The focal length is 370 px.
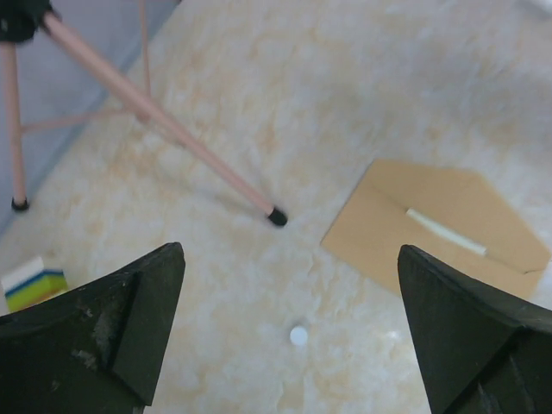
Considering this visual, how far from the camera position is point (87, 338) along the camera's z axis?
0.082 m

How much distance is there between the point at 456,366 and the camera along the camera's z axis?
9.5cm

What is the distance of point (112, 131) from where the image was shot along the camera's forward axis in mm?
550

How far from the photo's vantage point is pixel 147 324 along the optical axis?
116mm

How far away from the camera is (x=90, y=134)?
55.7 cm

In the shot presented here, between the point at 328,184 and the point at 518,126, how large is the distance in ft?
0.769

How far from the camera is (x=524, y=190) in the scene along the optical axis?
41.1cm

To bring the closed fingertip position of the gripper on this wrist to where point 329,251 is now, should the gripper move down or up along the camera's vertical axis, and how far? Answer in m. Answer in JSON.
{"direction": "down", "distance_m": 0.034}

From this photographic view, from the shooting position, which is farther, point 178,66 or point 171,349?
point 178,66

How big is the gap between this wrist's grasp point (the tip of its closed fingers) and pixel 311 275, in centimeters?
30.2

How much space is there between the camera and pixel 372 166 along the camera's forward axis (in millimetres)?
454

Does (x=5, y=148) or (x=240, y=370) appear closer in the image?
(x=240, y=370)

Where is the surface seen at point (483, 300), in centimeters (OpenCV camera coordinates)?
(4.9, 2.2, 8.6)

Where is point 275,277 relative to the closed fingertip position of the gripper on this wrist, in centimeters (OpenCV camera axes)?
(-0.5, 6.6, 30.2)

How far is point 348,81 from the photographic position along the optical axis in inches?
19.15

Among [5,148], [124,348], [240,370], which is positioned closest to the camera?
[124,348]

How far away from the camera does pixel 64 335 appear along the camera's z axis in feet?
0.243

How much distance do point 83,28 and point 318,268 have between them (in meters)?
0.455

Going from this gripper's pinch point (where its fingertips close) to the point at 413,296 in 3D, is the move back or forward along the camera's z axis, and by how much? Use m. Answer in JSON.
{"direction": "back", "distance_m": 0.021}

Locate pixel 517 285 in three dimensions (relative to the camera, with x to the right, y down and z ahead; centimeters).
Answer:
(26.0, 8.5, 39.1)

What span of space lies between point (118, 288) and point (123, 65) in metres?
0.567

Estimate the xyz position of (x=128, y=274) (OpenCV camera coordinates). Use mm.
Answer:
(-43, 20, 108)

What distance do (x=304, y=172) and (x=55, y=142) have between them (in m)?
0.379

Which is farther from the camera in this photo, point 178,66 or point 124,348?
point 178,66

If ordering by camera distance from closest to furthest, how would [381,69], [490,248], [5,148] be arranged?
[490,248], [381,69], [5,148]

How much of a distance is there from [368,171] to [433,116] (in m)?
0.106

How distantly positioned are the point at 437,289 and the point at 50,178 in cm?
59.1
